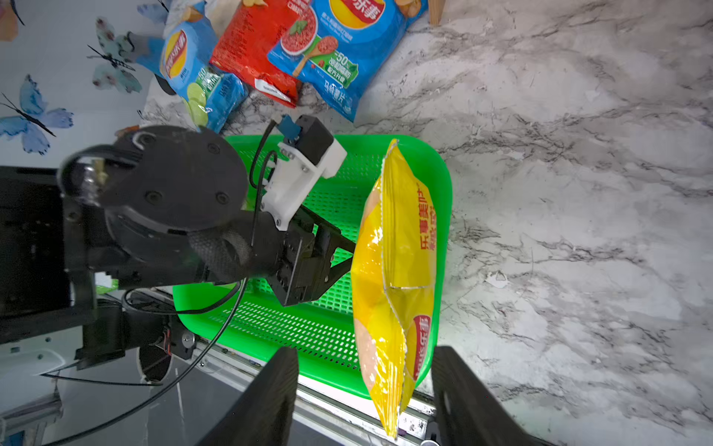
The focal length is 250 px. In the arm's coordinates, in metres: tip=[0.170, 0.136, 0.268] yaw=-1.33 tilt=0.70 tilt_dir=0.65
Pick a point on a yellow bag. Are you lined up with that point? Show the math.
Yellow bag: at (394, 254)
Where the gripper would land if lowered straight down: (393, 326)
Offset right in the image ~ 0.002 m
Offset up in the image ~ 0.042 m
Image right, in the arm's axes = (cos(yaw), sin(yaw)) = (cos(-1.33), sin(-1.33)) = (0.238, -0.971)
Image up, in the arm's axes = (-sin(yaw), cos(yaw)) = (0.971, 0.238)
Move = offset right * image right + offset up * image up = 0.002 * (0.238, -0.971) + 0.042 * (0.971, 0.238) = (0.041, 0.008) m
Target = tip + move = (0.170, 0.136) + (0.041, 0.008) = (0.211, 0.144) m
Distance to move = sqrt(0.041**2 + 0.008**2) = 0.042 m
Lined up (within 0.02 m)? 0.042 >= 0.02, so no
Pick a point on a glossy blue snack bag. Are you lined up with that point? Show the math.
Glossy blue snack bag: at (338, 44)
Where the gripper would land if lowered straight down: (393, 326)
Offset right in the image ~ -0.098 m
Offset up in the image ~ 0.330 m
Image right, in the arm's axes = (cos(yaw), sin(yaw)) = (cos(-1.33), sin(-1.33)) = (0.238, -0.971)
Image up, in the arm's axes = (-sin(yaw), cos(yaw)) = (0.971, 0.238)
Move = offset right * image right + offset up * image up = -0.098 * (0.238, -0.971) + 0.330 * (0.971, 0.238) = (0.297, 0.174) m
Target = tip + move = (0.170, 0.136) + (0.297, 0.174) = (0.467, 0.310) m
Distance to move = sqrt(0.297**2 + 0.174**2) = 0.344 m
Lined up (within 0.02 m)? 0.344 >= 0.02, so no
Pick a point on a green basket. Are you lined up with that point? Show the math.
Green basket: at (313, 327)
Where the gripper would land if lowered straight down: (393, 326)
Offset right in the image ~ -0.149 m
Offset up in the image ~ -0.044 m
Image right, in the arm's axes = (cos(yaw), sin(yaw)) = (cos(-1.33), sin(-1.33)) = (0.238, -0.971)
Image up, in the arm's axes = (-sin(yaw), cos(yaw)) = (0.971, 0.238)
Move = offset right * image right + offset up * image up = -0.149 * (0.238, -0.971) + (-0.044) * (0.971, 0.238) = (-0.078, 0.134) m
Target = tip + move = (0.170, 0.136) + (-0.078, 0.134) = (0.092, 0.270) m
Distance to move = sqrt((-0.078)**2 + 0.134**2) = 0.155 m
Lined up (within 0.02 m)? 0.155 >= 0.02, so no
